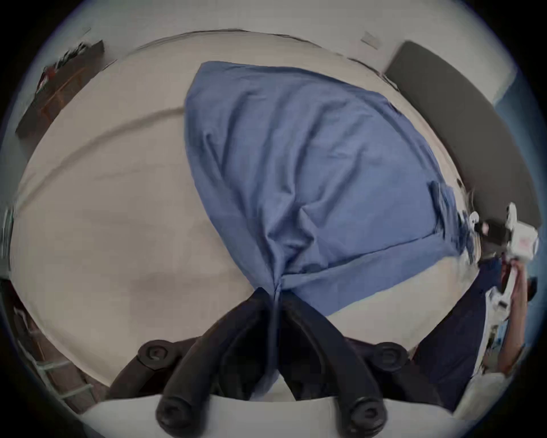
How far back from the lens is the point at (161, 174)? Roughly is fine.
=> 0.15m
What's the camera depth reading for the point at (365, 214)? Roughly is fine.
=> 0.19m
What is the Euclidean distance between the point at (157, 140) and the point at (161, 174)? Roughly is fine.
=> 0.06m
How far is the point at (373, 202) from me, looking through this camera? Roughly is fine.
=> 0.20m
